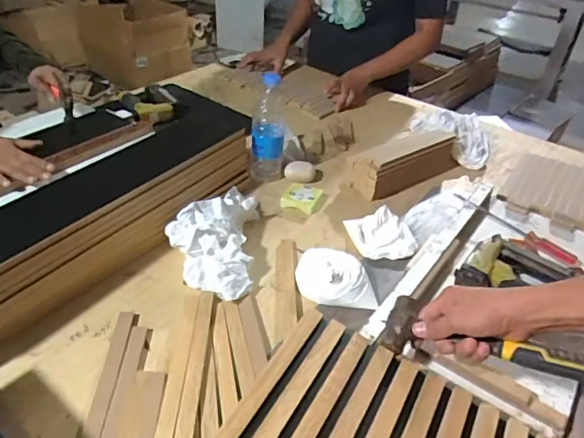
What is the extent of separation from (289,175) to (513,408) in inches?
22.50

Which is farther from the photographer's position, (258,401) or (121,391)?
(121,391)

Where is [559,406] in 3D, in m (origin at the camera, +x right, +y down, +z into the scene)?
(0.325, 0.227, 0.577)

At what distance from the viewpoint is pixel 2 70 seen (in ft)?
3.542

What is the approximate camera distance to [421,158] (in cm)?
95.3

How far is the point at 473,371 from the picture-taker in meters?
0.596

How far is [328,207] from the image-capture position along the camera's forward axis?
3.012 ft

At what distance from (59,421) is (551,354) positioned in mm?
550

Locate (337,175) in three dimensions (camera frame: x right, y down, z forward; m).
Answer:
(0.096, -0.091, 1.000)

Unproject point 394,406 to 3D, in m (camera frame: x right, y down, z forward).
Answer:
(0.111, 0.203, 0.515)

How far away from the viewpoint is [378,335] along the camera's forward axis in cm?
60.9

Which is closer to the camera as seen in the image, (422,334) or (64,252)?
(422,334)

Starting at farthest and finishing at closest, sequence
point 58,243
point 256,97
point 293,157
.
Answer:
point 256,97 → point 293,157 → point 58,243

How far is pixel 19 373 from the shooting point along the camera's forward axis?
23.40 inches

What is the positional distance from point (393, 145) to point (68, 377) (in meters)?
0.700

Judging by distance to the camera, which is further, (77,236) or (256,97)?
(256,97)

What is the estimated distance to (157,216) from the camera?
0.779m

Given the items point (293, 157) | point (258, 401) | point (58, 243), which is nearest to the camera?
point (258, 401)

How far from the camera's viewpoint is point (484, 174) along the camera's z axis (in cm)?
103.7

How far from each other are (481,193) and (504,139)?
38.3 cm

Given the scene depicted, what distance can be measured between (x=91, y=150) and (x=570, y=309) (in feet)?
2.834

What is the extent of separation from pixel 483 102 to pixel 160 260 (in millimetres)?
2207

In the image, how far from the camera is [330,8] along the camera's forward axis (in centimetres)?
136.7
